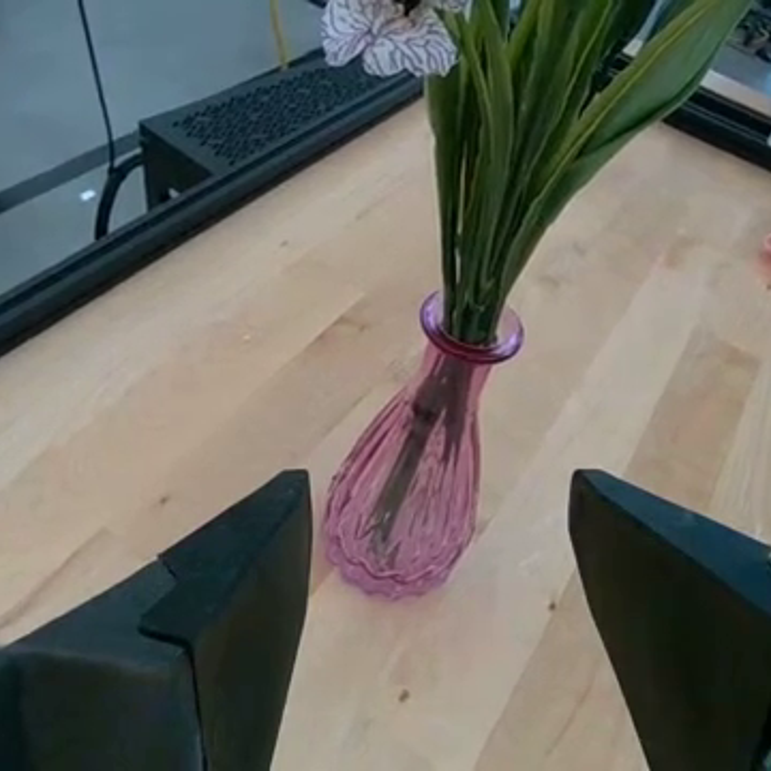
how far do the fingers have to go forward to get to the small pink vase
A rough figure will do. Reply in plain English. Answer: Approximately 16 cm.
